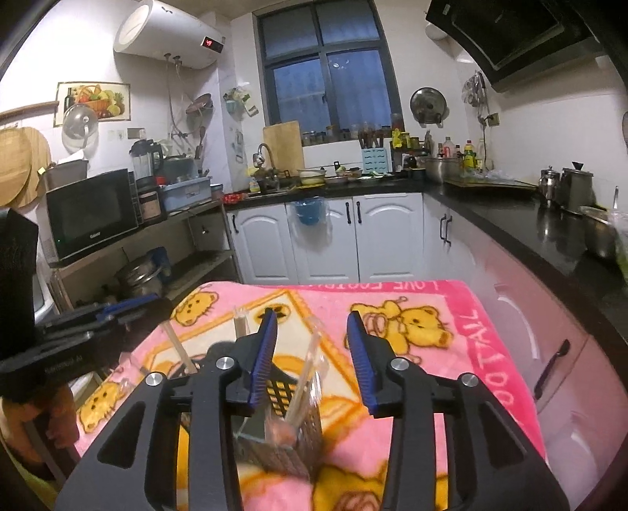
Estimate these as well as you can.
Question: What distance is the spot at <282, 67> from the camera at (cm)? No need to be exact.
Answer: About 172 centimeters.

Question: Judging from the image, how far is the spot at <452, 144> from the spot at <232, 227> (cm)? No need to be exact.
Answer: 159 centimeters or so.

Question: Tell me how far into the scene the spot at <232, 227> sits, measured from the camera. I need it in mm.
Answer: 1607 millimeters from the camera.

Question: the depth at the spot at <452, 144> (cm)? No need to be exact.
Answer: Looks like 124 centimeters.

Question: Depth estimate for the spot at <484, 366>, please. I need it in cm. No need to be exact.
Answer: It's about 30 centimeters away.

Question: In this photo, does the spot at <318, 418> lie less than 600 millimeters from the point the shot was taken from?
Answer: yes

